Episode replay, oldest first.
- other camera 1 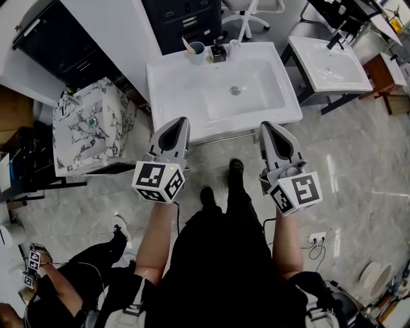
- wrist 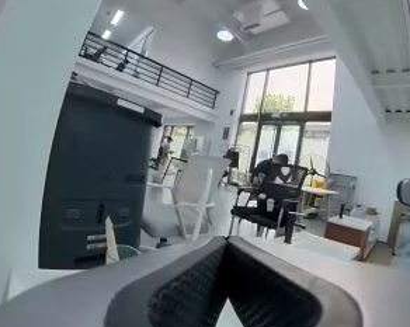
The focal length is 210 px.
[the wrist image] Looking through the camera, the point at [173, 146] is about 24.2 feet away.
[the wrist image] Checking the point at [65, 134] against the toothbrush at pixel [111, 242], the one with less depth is the toothbrush at pixel [111, 242].
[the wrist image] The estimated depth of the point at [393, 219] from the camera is 10.7 feet.
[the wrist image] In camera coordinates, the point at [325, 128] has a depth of 15.5 feet.
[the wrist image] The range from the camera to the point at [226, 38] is 18.7 feet.
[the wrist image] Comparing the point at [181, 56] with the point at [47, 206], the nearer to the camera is the point at [47, 206].
